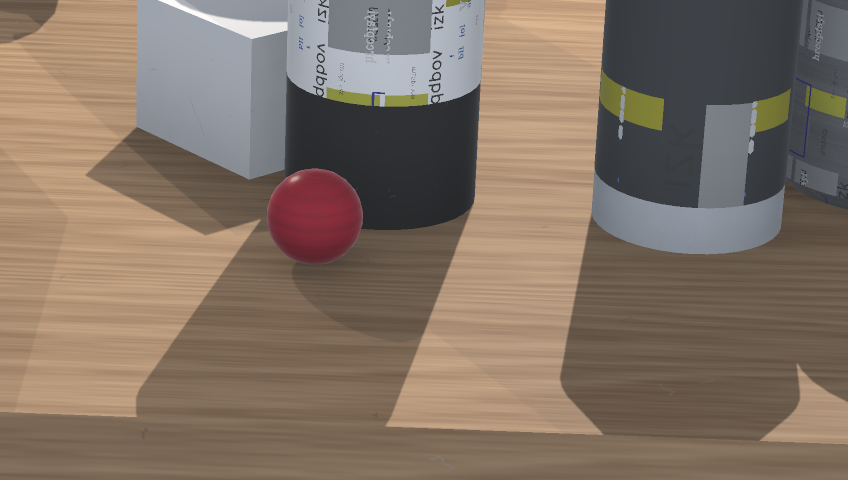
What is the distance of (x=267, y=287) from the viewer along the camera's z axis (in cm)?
79.9

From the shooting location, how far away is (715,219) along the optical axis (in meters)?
0.832

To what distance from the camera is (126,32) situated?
100.5 cm

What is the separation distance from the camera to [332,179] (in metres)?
0.806

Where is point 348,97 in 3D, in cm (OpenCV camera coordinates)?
(-2.3, -4.3, 82.8)

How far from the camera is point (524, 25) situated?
1.032 meters

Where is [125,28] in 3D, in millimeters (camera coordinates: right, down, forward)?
(-109, -77, 1010)

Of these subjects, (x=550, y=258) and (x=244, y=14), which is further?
(x=244, y=14)

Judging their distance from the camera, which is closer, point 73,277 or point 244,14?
point 73,277

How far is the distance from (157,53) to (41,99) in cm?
6.0

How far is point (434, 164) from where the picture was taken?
0.840m

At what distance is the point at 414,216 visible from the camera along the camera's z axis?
2.766 feet

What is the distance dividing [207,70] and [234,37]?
2.0 cm

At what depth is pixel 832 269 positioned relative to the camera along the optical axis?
829 millimetres

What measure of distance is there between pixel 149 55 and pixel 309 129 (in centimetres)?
8.6

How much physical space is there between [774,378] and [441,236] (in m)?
0.129

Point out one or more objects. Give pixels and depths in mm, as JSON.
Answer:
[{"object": "ball", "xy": [314, 216], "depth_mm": 799}]

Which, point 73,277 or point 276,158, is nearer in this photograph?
point 73,277
